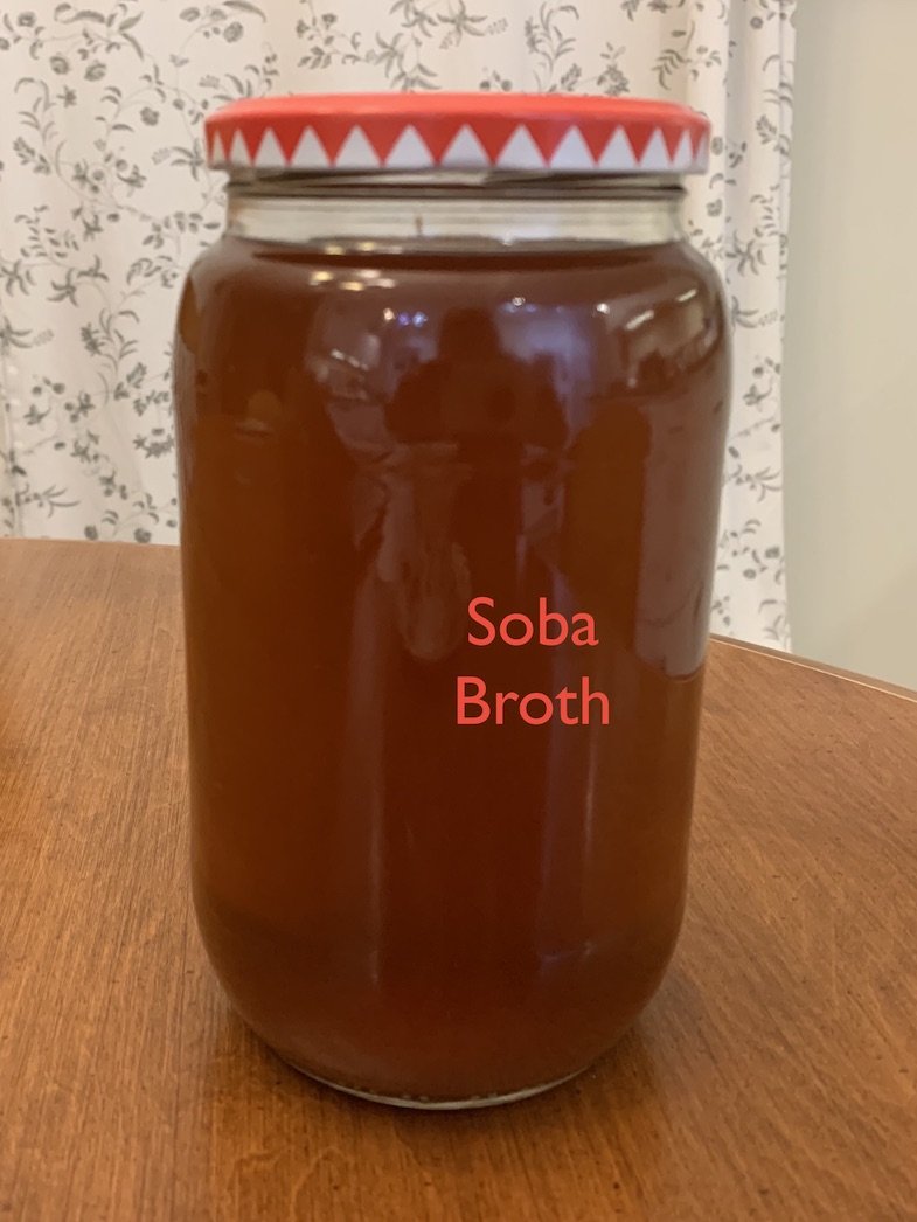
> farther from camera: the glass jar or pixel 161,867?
Pixel 161,867
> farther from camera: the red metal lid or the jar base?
The jar base
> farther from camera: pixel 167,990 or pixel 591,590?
Pixel 167,990
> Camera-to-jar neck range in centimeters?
36.8 centimeters
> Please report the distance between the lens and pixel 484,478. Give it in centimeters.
36.3 centimeters
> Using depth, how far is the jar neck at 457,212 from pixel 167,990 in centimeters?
20.1 centimeters
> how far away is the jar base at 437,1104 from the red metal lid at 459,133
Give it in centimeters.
20.5 centimeters
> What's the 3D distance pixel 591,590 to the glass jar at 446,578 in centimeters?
3.1 centimeters
